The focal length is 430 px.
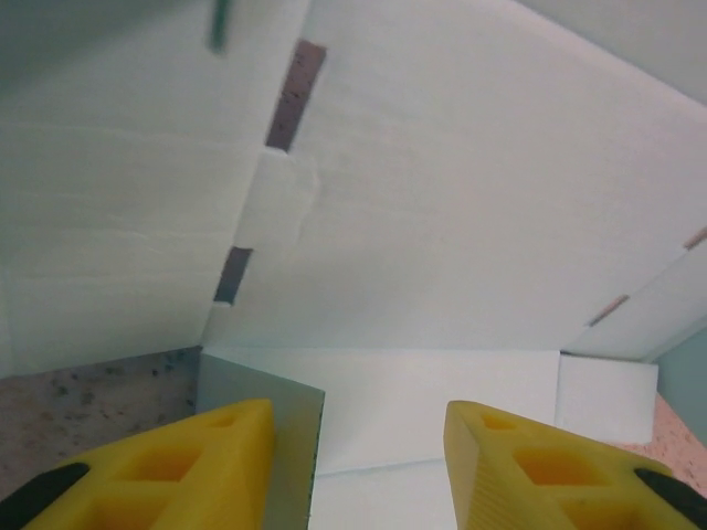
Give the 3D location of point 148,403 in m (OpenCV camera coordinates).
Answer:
(-0.062, 0.042, 0.129)

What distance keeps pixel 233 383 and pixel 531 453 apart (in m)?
0.075

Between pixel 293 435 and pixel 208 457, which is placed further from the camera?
pixel 293 435

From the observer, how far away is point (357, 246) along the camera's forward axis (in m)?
0.110

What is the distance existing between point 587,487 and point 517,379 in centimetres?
12.9

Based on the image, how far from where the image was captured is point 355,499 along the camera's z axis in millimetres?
144

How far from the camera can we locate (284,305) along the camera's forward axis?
12.0cm

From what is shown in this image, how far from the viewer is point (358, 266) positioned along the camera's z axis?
0.116 m

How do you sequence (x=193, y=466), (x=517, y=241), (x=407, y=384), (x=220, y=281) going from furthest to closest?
(x=407, y=384) → (x=517, y=241) → (x=220, y=281) → (x=193, y=466)

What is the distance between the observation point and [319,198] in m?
0.094

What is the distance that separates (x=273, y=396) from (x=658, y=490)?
0.072 m

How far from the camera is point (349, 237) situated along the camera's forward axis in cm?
10.7

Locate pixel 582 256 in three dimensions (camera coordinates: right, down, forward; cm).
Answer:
(7.6, -0.3, 14.2)

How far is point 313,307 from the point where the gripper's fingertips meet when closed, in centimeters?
4.0

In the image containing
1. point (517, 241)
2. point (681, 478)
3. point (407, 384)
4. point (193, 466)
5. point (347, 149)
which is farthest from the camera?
point (681, 478)

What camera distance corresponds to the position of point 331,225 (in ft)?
0.334

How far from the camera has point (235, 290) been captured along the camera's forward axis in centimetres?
11.0

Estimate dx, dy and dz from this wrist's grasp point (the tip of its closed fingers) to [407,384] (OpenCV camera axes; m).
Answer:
(0.018, 0.010, 0.065)

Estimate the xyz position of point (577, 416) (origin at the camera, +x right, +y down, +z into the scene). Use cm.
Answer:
(9.9, 6.8, 18.9)

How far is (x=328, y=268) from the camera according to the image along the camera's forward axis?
11.3 centimetres

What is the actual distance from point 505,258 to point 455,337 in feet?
0.135

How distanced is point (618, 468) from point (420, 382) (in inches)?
3.95

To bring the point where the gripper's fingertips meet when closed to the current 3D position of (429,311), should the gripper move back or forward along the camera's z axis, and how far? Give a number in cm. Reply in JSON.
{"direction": "forward", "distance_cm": 5.0}

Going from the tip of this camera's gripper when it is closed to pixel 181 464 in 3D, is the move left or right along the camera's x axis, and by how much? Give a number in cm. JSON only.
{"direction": "left", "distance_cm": 3.0}

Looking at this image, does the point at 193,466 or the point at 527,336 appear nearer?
the point at 193,466

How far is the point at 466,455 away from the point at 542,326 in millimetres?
110
